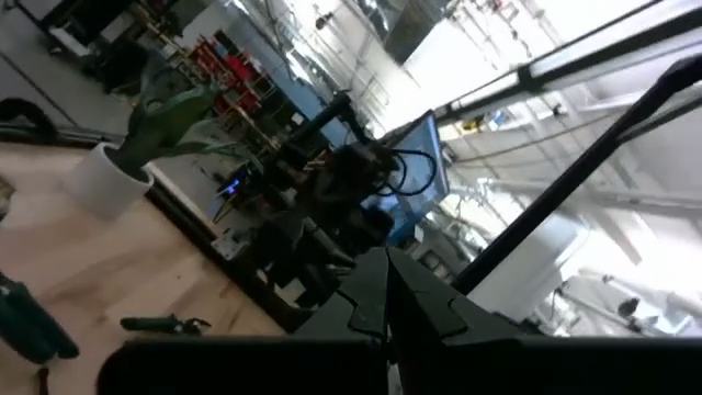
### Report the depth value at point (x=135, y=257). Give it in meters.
Approx. 0.529 m

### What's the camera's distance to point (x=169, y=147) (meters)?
Approx. 0.550 m

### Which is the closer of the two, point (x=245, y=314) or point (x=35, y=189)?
Point (x=35, y=189)

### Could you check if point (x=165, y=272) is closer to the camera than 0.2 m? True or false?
False

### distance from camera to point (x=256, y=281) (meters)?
Approx. 0.748 m

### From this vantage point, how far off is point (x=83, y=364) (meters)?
Approx. 0.329 m

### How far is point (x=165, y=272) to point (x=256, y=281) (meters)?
Approx. 0.217 m

